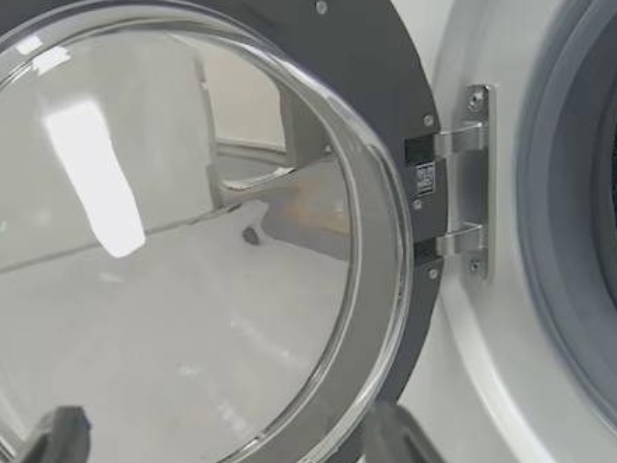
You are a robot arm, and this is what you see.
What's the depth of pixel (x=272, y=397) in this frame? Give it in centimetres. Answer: around 47.2 cm
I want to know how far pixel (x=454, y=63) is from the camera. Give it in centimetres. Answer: around 51.3 cm
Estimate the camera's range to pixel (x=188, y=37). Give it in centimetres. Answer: around 38.8 cm
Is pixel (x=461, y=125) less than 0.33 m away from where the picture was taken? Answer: no
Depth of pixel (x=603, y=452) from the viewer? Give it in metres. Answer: around 0.487 m
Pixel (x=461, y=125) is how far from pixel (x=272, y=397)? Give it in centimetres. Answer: around 23.7 cm
